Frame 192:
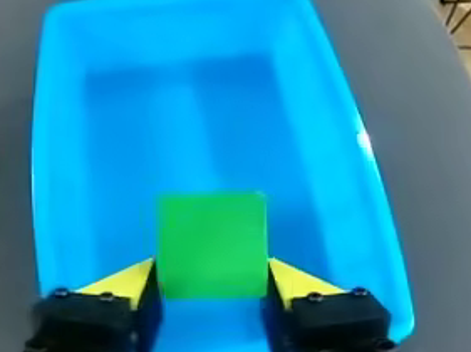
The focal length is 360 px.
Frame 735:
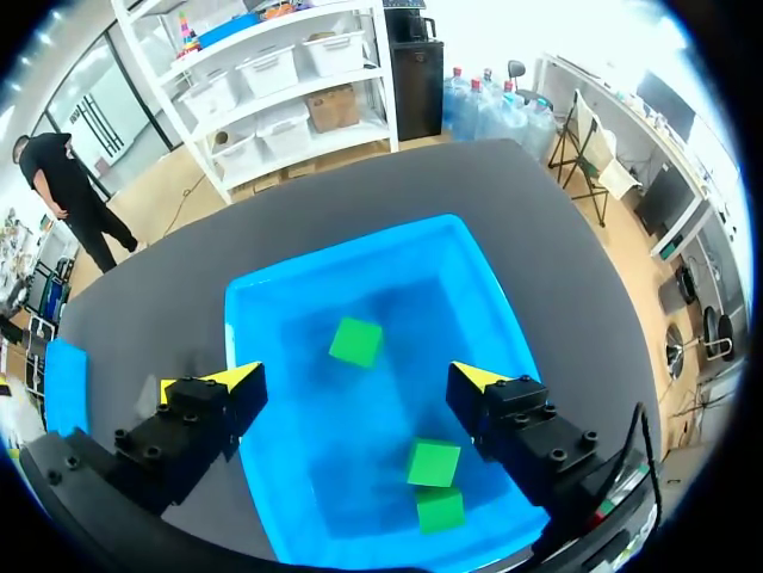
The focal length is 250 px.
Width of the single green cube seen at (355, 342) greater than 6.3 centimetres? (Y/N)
N
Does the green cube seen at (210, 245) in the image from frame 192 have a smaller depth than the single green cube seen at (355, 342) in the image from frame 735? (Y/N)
Y
